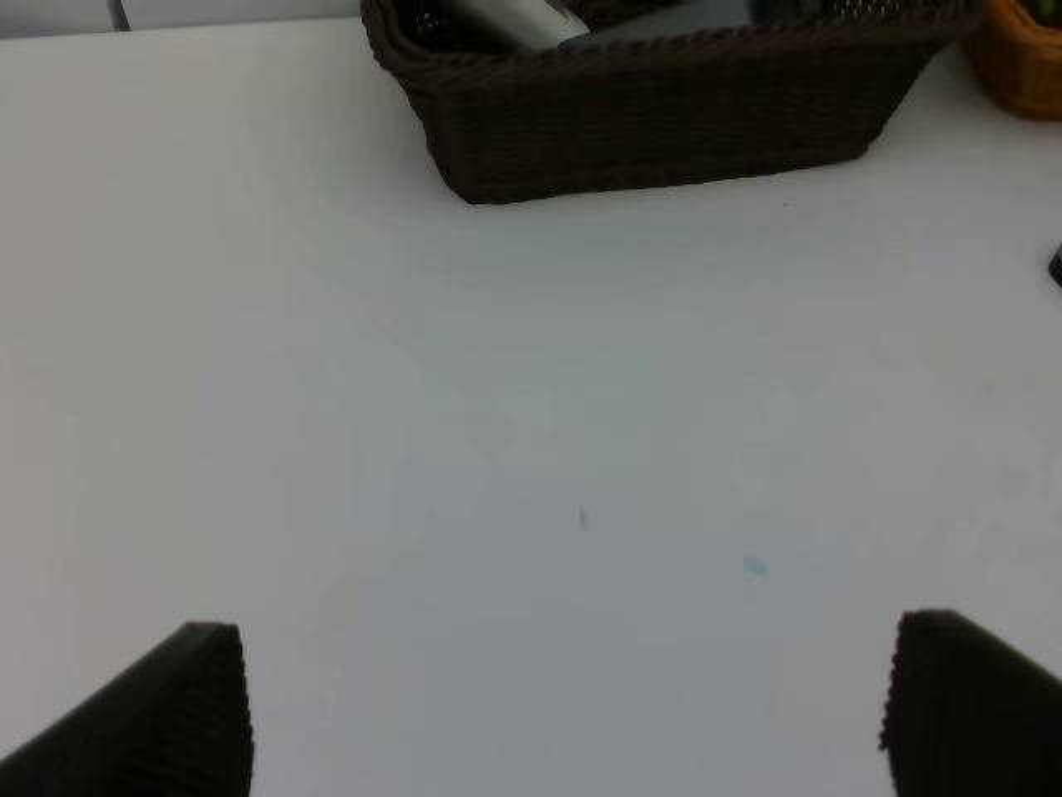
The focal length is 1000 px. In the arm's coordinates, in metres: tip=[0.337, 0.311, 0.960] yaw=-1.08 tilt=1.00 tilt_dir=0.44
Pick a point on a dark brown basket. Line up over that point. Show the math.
Dark brown basket: at (664, 118)
Where the gripper would land: below the image
Error right in the image ≈ 0.078 m
Error up in the image ≈ 0.358 m
Image right, in the arm's axes = (cos(yaw), sin(yaw)) = (cos(-1.08), sin(-1.08)) = (0.471, -0.882)
Image up, in the arm's axes = (-sin(yaw), cos(yaw)) = (0.882, 0.471)
Move = error right × image right + error up × image up = 0.078 × (0.471, -0.882) + 0.358 × (0.882, 0.471) = (0.352, 0.100) m
New position = tip + move = (0.337, 0.311) + (0.352, 0.100) = (0.689, 0.411) m
Distance to move = √(0.352² + 0.100²) = 0.366 m
Lined up to begin with (within 0.02 m)? 0.366 ≥ 0.02, so no
